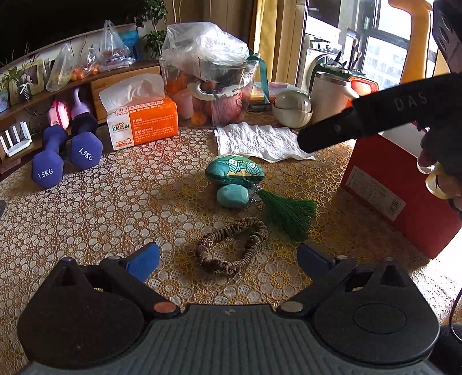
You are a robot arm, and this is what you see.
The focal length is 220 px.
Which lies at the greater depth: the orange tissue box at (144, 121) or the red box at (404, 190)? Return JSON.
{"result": "orange tissue box"}
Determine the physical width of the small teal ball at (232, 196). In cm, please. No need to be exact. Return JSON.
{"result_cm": 4}
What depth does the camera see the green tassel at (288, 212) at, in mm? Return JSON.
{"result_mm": 238}
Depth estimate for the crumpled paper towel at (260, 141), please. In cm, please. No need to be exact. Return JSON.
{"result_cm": 39}
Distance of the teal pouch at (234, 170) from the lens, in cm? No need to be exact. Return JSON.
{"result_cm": 26}
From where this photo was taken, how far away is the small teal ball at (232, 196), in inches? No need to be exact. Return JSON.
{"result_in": 10}
